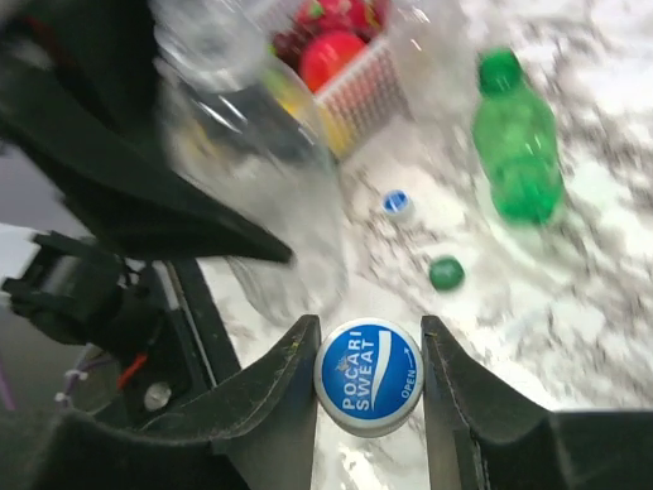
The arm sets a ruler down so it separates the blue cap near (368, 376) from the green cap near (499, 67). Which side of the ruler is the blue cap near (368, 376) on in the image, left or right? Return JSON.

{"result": "left"}

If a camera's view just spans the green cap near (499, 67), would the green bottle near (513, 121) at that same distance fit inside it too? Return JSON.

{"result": "no"}

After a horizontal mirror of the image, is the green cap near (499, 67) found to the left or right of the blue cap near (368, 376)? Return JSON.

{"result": "left"}

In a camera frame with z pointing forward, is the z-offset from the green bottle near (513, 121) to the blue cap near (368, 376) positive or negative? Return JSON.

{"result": "negative"}

